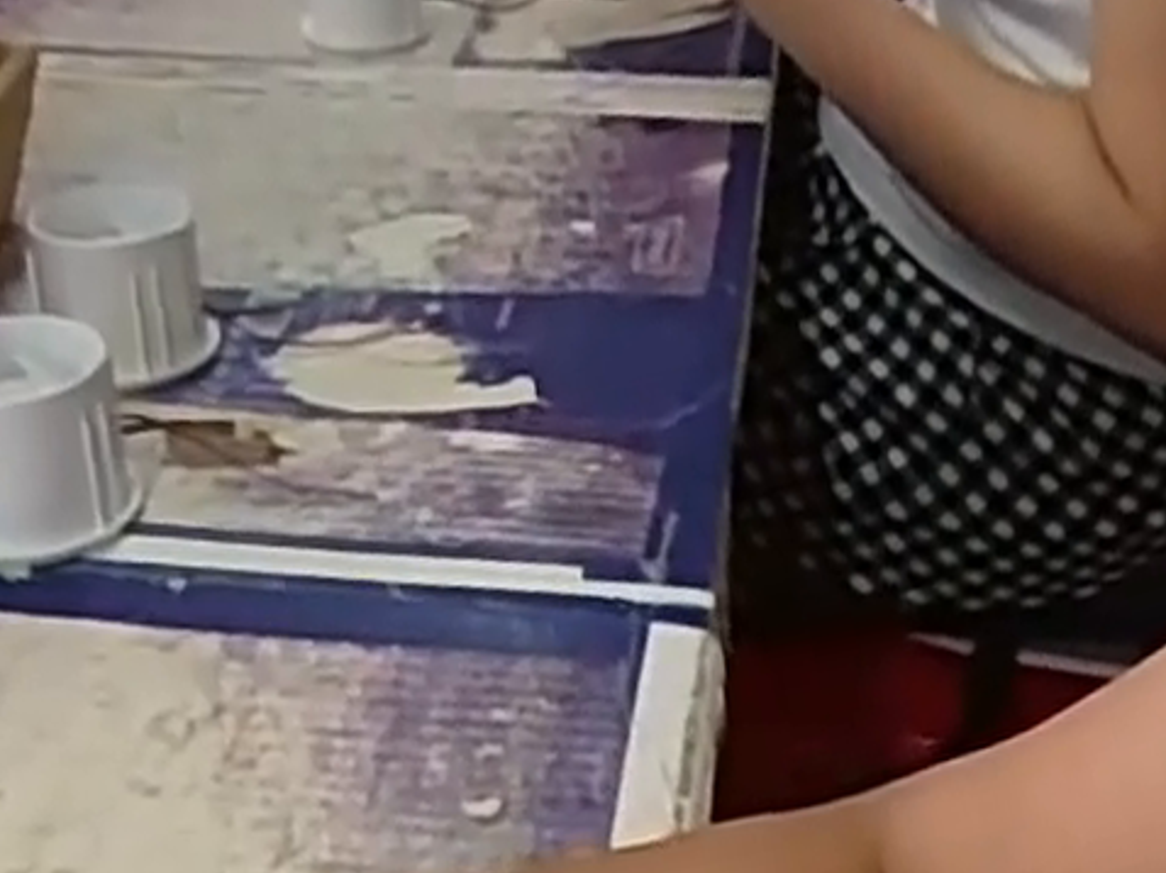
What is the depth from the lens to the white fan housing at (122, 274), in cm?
60.0
